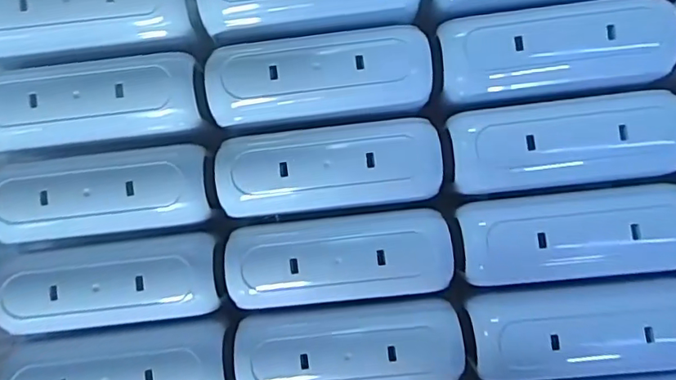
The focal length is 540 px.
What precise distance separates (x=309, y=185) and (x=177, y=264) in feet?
0.166

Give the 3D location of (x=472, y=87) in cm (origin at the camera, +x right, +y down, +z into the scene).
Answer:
(4.7, -3.6, 19.0)

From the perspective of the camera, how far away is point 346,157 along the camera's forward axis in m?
0.177

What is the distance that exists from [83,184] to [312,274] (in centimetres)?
8.1

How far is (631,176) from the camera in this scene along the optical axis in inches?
7.45

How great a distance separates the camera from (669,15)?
178 millimetres

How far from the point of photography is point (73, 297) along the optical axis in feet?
0.580

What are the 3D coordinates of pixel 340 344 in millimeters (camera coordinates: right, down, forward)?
(1, 50, 180)

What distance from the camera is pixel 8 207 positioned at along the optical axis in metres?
0.174

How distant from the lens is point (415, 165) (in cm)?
17.9

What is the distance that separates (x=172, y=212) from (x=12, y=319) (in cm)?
6.5

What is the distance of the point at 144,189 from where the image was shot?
6.96 inches

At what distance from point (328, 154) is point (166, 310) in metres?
0.075

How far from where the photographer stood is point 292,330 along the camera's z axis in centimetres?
18.3

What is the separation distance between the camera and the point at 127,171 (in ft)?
0.577

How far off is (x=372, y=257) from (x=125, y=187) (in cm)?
8.4

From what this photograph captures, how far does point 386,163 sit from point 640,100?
86 millimetres

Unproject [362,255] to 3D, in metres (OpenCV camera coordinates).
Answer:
(0.008, 0.021, 0.178)
